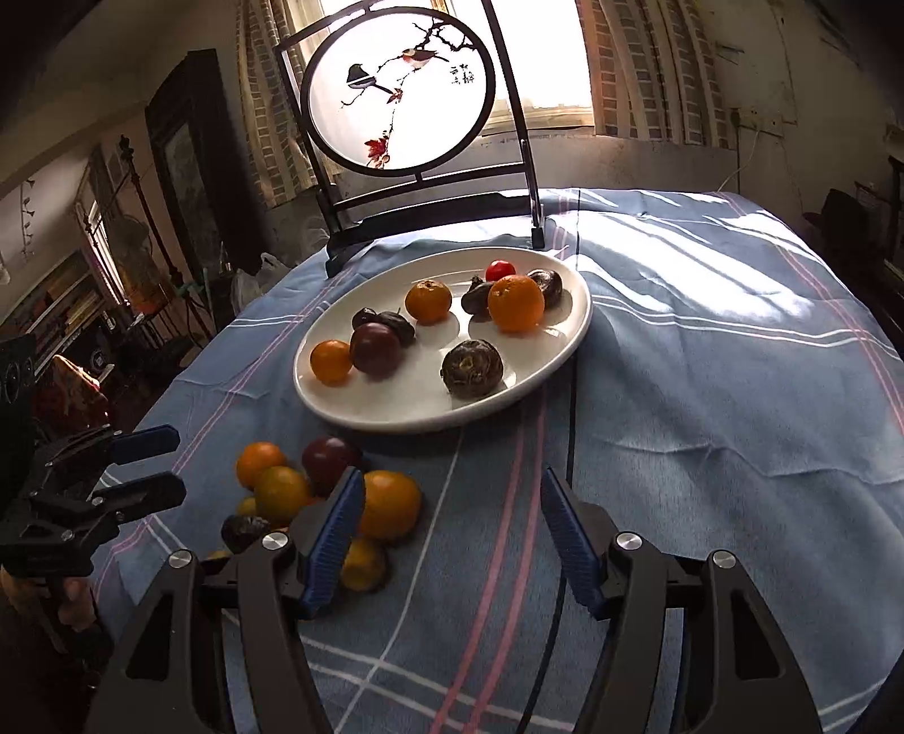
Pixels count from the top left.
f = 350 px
Which would a vertical shutter slit moving right-to-left across the frame expose first, the dark wrinkly fruit at 240,531 or the wrinkled dark fruit at 472,368? the wrinkled dark fruit
If the picture were mirrored top-to-bottom, would the dark wrinkly fruit at 240,531 then sit nearer the bottom edge than the wrinkled dark fruit at 472,368? no
Suppose a toss meant for the dark wrinkly fruit at 240,531 hit the orange at 516,304 instead. Did it go wide to the right or left of the target, as seen by the camera? right
